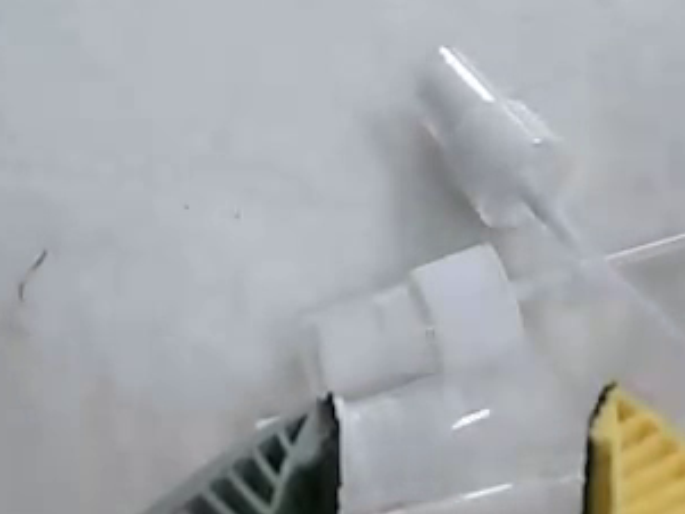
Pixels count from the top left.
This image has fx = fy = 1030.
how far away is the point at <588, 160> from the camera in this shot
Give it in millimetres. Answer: Approx. 232 mm.
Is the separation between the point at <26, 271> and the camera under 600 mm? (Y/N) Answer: Y.
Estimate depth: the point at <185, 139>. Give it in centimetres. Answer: Approx. 25.2 cm.
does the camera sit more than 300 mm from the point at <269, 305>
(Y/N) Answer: N.
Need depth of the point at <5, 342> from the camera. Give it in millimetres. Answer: Approx. 229 mm.
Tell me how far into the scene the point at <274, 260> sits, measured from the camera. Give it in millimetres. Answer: Approx. 230 mm.
